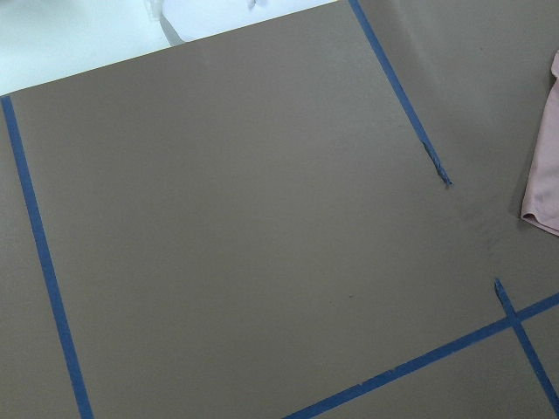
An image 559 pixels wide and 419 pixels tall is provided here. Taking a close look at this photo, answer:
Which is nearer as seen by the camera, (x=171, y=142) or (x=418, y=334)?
(x=418, y=334)

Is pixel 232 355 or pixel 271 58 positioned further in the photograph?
pixel 271 58

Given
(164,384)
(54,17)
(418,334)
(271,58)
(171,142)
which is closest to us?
(164,384)

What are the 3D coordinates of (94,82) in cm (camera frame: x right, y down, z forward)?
(-19.6, -13.7, 42.9)

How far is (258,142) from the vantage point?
429 mm

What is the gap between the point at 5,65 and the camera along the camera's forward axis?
1.652 feet

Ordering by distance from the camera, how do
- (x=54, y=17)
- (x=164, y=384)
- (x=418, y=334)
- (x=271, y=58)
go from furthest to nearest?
(x=54, y=17) → (x=271, y=58) → (x=418, y=334) → (x=164, y=384)

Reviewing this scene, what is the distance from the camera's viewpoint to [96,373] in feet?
1.19

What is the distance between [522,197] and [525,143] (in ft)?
0.21

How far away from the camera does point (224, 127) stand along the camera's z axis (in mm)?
431

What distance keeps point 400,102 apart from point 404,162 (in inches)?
2.83

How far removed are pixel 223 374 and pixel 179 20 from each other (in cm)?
44.5

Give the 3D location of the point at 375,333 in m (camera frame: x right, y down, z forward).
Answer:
(0.091, 0.116, 0.389)

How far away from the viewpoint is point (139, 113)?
0.43 m

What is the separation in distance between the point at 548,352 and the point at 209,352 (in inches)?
12.97

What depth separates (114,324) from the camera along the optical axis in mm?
373

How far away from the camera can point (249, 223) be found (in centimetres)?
40.6

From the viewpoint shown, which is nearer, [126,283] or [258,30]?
[126,283]

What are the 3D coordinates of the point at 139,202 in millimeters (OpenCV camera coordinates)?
(-140, -10, 404)

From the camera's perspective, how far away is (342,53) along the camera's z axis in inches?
18.29

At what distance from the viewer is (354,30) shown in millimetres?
473

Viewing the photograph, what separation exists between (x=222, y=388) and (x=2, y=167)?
30.4cm

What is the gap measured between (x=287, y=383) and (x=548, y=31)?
1.680 feet
